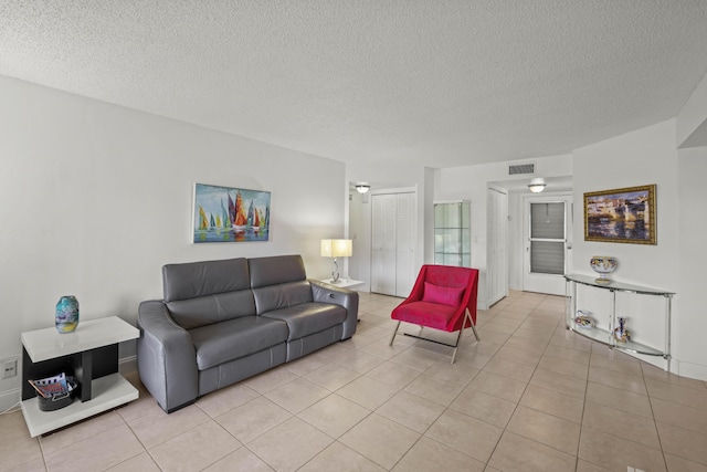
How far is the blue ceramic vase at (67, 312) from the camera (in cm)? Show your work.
Edges: (67, 295), (67, 333)
Real size ≈ 28.5 cm
Size in the image = 333 − 295 = 38 px
Focal length ≈ 320 px
Distance = focal length × real size / size in the image = 320 × 28.5 / 38 = 240.0 cm
